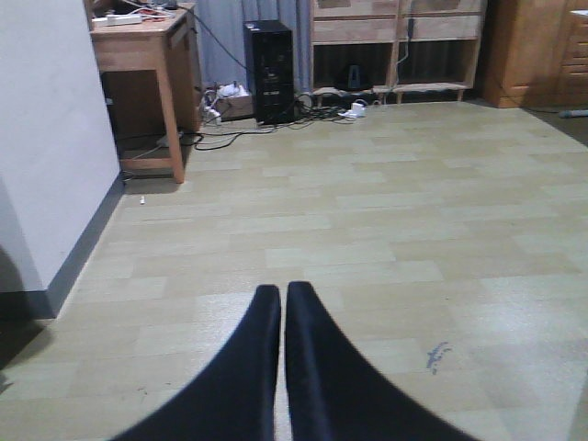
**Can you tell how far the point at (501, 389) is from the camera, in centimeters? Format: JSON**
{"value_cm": 117.9}

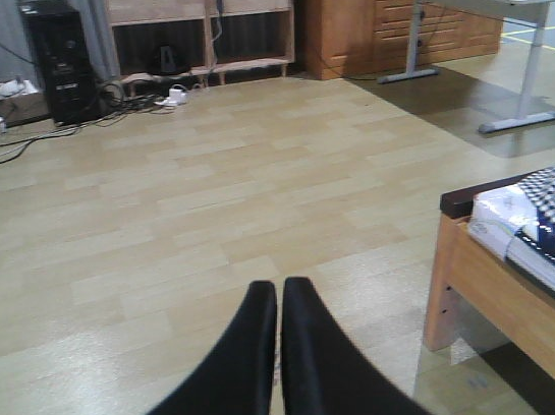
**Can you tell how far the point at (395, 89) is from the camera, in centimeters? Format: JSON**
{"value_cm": 321.8}

